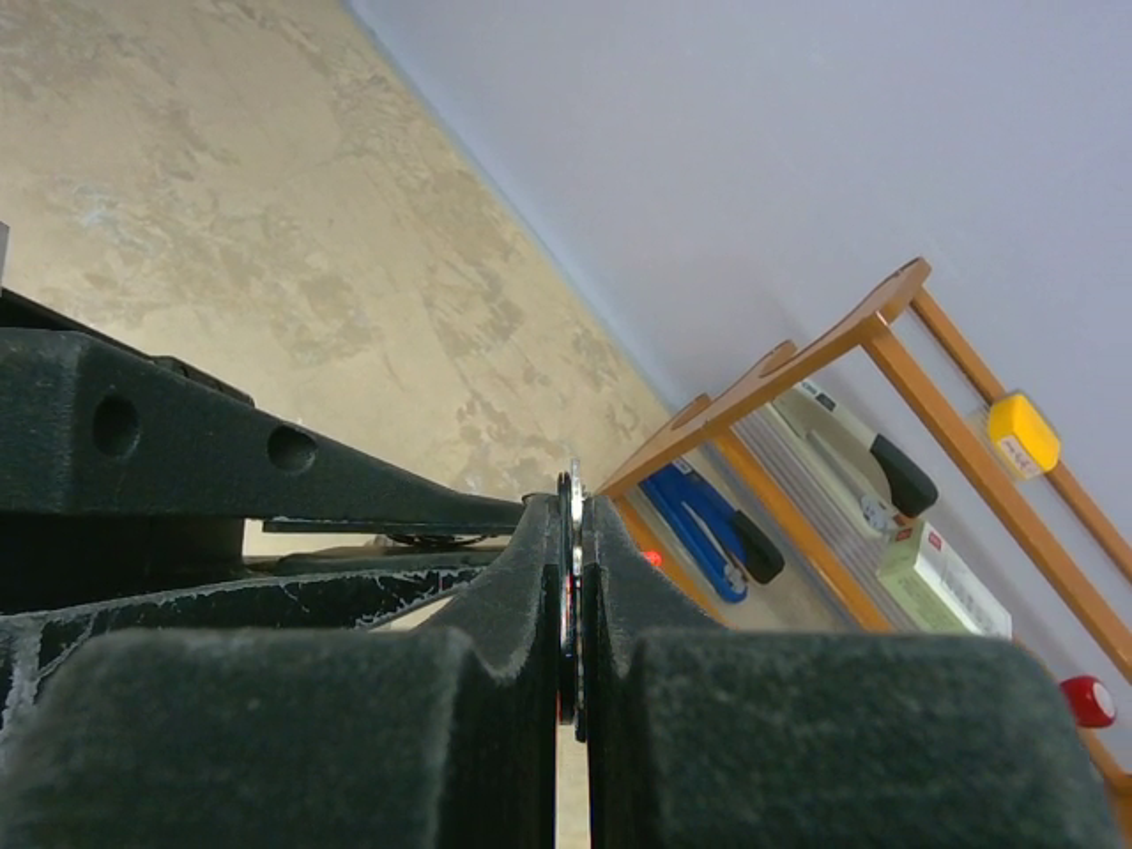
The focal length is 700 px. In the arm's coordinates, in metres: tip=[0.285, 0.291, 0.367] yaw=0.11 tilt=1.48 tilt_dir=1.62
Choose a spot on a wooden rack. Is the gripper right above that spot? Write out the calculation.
Wooden rack: at (704, 423)
Spot straight below the gripper: (257, 738)
Offset right in the image: about 0.225 m
Offset up in the image: about 0.205 m
Image right, in the arm's axes = (cos(yaw), sin(yaw)) = (cos(0.11), sin(0.11)) = (0.994, 0.110)
Image up, in the arm's axes = (-sin(yaw), cos(yaw)) = (-0.110, 0.994)
Move = offset right * image right + offset up * image up = 0.225 * (0.994, 0.110) + 0.205 * (-0.110, 0.994) = (0.201, 0.229) m
Goal = tip + move = (0.285, 0.291) + (0.201, 0.229) = (0.486, 0.520) m
Distance to move = sqrt(0.201^2 + 0.229^2) = 0.305 m
Lined up (within 0.02 m)? 0.305 >= 0.02, so no
